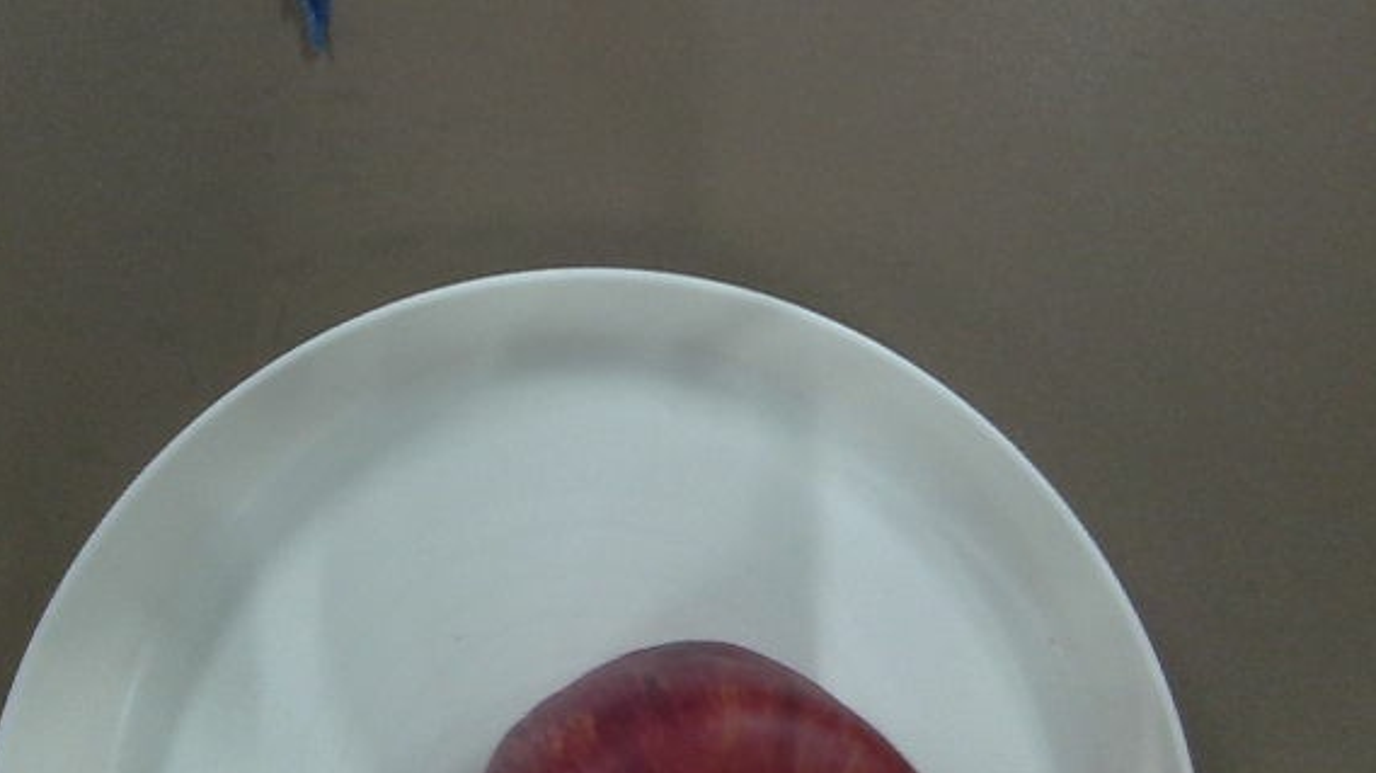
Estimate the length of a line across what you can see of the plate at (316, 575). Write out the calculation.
Physical size: about 16.6 cm
Edges: (64, 579), (1115, 579)
Apparent size = 1115 - 64 = 1051 px
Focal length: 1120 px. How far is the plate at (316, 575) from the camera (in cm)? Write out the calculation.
Depth = focal length * physical size / apparent size = 1120 * 16.6 / 1051 = 17.7 cm
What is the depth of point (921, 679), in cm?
19.1
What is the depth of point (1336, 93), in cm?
21.0
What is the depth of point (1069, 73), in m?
0.209
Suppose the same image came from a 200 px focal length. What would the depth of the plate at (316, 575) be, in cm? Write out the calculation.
Depth = focal length * physical size / apparent size = 200 * 16.6 / 1051 = 3.2 cm
